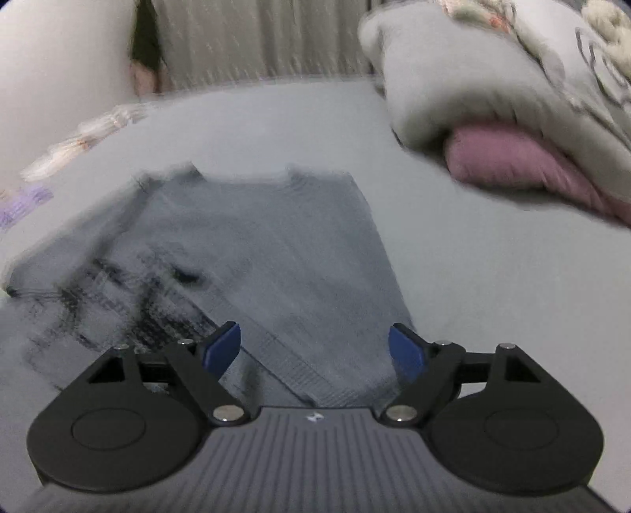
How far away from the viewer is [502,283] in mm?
201

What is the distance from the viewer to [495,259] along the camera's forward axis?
8.73 inches

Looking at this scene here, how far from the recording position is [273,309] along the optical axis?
0.19 m

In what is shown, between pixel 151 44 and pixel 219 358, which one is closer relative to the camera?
pixel 219 358

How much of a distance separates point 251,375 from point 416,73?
1.433ft

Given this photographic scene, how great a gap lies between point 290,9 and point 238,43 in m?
0.48

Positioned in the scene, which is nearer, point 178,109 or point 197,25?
point 178,109

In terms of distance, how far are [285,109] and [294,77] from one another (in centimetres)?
161.7

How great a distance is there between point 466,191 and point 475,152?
0.166ft

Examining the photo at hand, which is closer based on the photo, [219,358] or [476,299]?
[219,358]

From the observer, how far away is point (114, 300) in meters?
0.20

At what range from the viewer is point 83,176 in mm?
483

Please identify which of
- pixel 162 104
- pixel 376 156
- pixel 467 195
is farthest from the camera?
pixel 162 104

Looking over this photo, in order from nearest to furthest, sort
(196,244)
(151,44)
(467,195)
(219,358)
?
(219,358)
(196,244)
(467,195)
(151,44)

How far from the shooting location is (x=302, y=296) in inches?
7.68

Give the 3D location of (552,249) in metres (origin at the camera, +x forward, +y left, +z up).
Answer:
(0.224, -0.233, 0.010)

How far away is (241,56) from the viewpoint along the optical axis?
5.978 feet

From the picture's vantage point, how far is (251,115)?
63.4cm

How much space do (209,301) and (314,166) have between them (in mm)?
244

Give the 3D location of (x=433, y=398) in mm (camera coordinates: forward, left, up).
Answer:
(60, -27, -33)

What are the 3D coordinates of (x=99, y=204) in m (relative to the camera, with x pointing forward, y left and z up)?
(0.352, 0.328, 0.084)

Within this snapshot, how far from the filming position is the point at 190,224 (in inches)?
10.79

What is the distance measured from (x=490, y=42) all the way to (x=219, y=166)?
0.45 metres
